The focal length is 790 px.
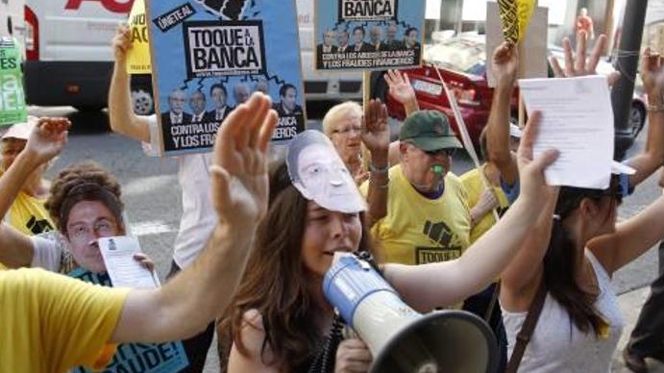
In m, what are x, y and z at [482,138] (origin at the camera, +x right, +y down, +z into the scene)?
(0.80, -0.25, 4.16)

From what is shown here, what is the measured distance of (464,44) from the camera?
36.8ft

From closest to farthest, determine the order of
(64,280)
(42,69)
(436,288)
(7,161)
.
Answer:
(64,280) → (436,288) → (7,161) → (42,69)

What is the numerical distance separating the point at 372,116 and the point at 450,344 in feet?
5.34

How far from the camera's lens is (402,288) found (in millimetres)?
2084

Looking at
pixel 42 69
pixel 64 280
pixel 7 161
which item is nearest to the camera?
pixel 64 280

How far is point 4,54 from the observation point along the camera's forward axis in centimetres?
326

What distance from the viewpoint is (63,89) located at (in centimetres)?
1023

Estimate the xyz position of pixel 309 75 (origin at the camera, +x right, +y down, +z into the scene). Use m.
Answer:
(-0.33, -1.66, 11.73)

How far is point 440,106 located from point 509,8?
7482mm

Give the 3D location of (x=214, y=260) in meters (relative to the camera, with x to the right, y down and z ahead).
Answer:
(-0.24, 0.15, 1.58)

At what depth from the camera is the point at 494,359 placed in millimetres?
1535

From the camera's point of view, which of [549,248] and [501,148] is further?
[501,148]

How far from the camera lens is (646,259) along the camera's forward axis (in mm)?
6859

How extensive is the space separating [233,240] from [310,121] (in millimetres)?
10713

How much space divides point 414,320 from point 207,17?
5.60ft

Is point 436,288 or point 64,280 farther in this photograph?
point 436,288

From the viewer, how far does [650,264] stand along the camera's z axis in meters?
6.73

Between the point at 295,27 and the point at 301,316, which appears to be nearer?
the point at 301,316

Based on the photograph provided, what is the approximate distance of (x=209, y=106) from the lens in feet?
9.16

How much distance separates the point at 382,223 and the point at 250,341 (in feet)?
5.05

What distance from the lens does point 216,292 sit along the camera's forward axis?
62.7 inches

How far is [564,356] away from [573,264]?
284 millimetres
